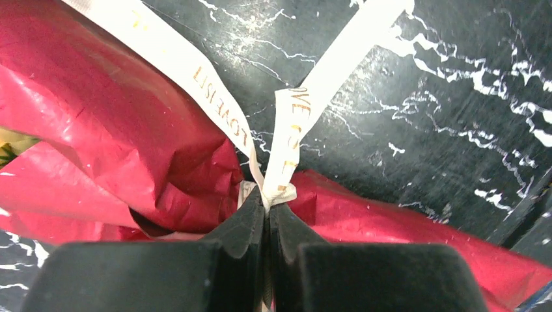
Which has the lower depth value, the spot at pixel (48, 127) or the spot at pixel (524, 112)?
1: the spot at pixel (48, 127)
2: the spot at pixel (524, 112)
1: the spot at pixel (48, 127)

Check: the spot at pixel (422, 133) nearer than 0.1 m to camera?
1: Yes
2: No
2: No

camera to the spot at pixel (483, 75) distance pls
1: 0.460 m
2: 0.218 m
2: 0.218 m

Guess how far the spot at pixel (459, 208) is from the lens.
1: 0.117 m
2: 0.552 m
3: 0.054 m
4: 0.254 m
4: 0.254 m

Which sits closer to the camera, the spot at pixel (16, 98) or the spot at pixel (27, 157), in this frame?
1: the spot at pixel (16, 98)
2: the spot at pixel (27, 157)
1: the spot at pixel (16, 98)

